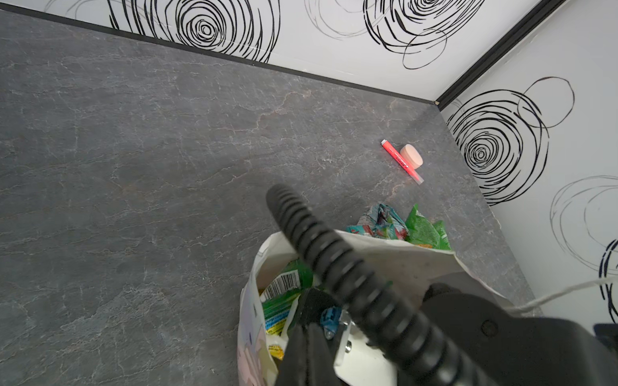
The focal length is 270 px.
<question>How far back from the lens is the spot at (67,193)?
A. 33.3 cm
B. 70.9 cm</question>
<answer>A. 33.3 cm</answer>
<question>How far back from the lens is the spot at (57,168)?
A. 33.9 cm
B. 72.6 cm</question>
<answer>A. 33.9 cm</answer>
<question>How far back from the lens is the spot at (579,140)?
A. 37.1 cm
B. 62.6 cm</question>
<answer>B. 62.6 cm</answer>
